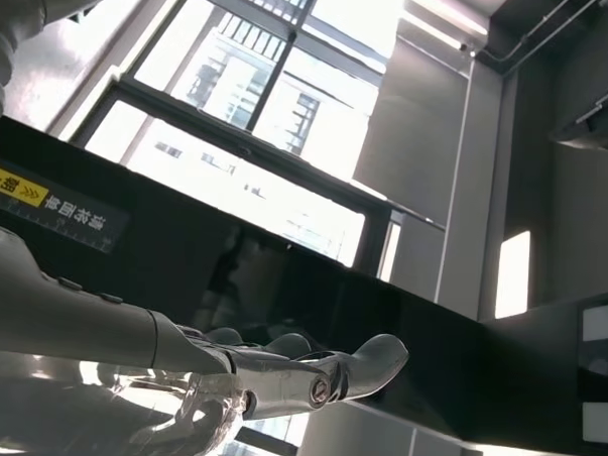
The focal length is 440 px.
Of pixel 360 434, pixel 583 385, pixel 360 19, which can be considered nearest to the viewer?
pixel 583 385

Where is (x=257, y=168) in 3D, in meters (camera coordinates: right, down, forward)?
(-0.327, -0.413, 3.037)

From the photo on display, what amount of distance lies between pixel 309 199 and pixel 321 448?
5.336 ft

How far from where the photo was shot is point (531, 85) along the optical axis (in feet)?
12.986

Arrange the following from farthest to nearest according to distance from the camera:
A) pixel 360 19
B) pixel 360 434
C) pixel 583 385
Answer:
pixel 360 19
pixel 360 434
pixel 583 385

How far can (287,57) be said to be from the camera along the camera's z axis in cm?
344.2

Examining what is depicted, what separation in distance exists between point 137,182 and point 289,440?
2514mm

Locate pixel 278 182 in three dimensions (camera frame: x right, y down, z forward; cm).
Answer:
(-18.1, -32.5, 307.4)

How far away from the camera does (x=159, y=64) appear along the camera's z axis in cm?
302.2

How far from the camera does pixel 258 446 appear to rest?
2508 millimetres

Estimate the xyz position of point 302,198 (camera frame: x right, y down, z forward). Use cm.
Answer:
(-1.0, -21.2, 310.5)

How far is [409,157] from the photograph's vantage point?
356.1 cm

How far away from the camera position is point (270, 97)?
3283 mm

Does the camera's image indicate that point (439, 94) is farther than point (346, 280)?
Yes

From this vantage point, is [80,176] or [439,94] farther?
[439,94]

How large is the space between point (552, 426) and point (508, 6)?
14.644 feet

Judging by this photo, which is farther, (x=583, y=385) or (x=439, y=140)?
(x=439, y=140)

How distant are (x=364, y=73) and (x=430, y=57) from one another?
2.515ft

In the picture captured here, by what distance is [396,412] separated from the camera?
0.489 meters

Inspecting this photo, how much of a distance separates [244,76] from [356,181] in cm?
115.6

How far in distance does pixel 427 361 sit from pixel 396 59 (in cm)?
377.2

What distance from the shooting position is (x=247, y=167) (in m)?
3.010

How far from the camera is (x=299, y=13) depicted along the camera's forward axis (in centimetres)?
358.6
